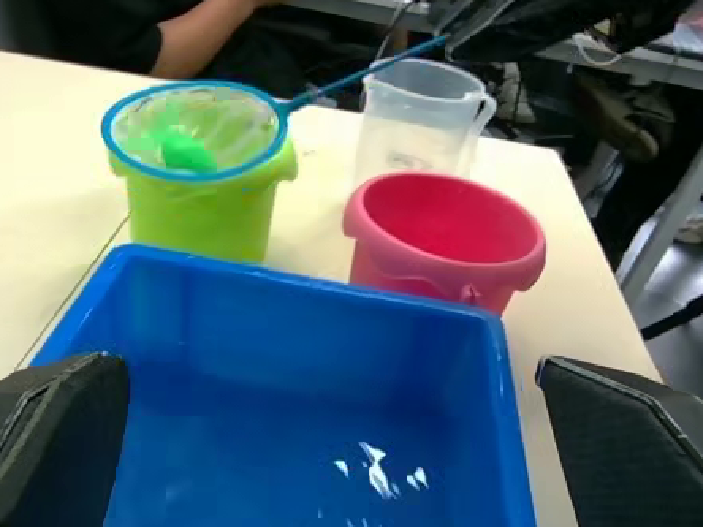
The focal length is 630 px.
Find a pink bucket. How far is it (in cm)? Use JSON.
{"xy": [439, 236], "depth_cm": 41.5}
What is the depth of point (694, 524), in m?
0.063
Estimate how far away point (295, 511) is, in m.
0.275
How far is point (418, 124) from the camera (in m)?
0.495
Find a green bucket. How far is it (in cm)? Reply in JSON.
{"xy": [176, 197], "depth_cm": 36.3}
